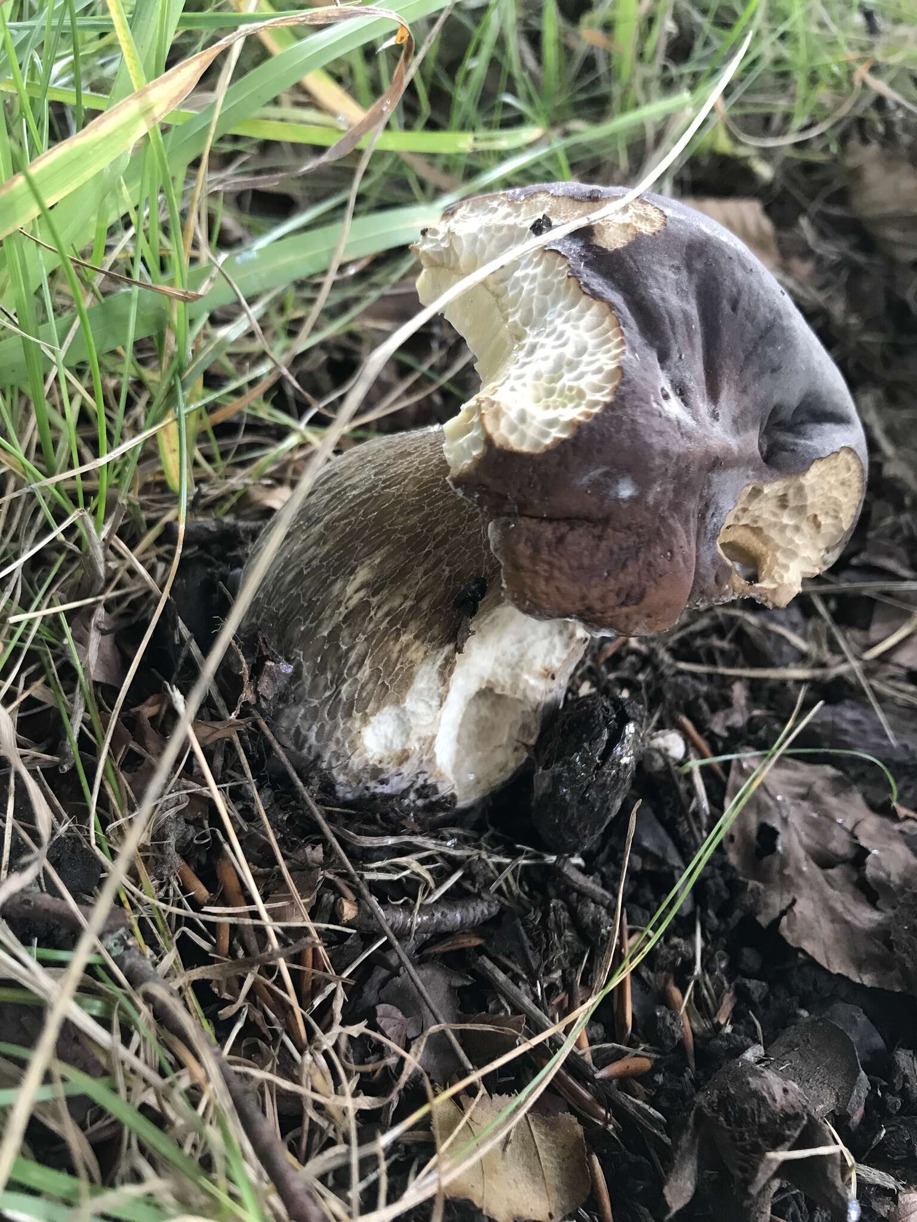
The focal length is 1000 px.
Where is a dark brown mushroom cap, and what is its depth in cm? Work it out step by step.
Location: (664, 418)
Edge pixels: (532, 187), (767, 601)
Apparent size = √((767 - 532)² + (601 - 187)²) = 476 px
True size ≈ 7.5 cm
Distance = focal length · true size / apparent size = 1000 · 7.5 / 476 = 15.8 cm
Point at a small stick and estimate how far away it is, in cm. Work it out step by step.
Location: (365, 895)
Edge pixels: (257, 716), (472, 1071)
Apparent size = √((472 - 257)² + (1071 - 716)²) = 415 px
True size ≈ 7.5 cm
Distance = focal length · true size / apparent size = 1000 · 7.5 / 415 = 18.1 cm
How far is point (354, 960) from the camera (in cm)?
17.9
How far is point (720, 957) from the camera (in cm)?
20.3
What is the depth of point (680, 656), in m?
0.253
